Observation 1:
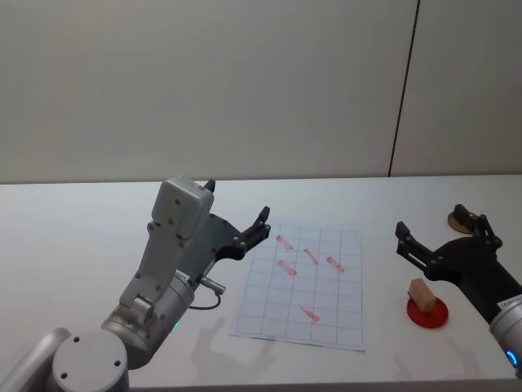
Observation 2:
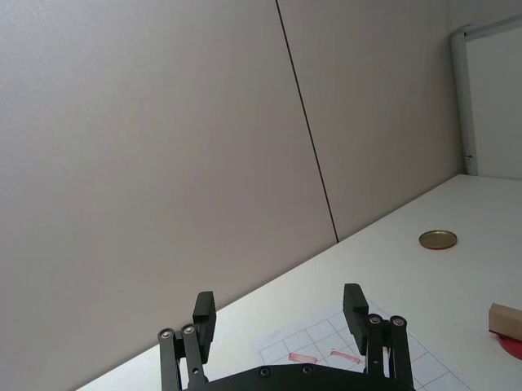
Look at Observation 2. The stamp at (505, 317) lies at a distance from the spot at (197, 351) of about 39.9 centimetres.
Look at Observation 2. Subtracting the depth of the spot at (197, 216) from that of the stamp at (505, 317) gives -20.7 centimetres.
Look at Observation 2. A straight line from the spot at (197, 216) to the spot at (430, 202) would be 54.9 centimetres long.
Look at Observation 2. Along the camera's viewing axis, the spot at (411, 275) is 50.8 centimetres out.
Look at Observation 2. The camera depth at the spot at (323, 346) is 42.2 centimetres.
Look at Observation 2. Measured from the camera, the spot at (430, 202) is 75.9 centimetres away.
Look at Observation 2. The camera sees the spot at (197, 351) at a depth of 15.2 centimetres.
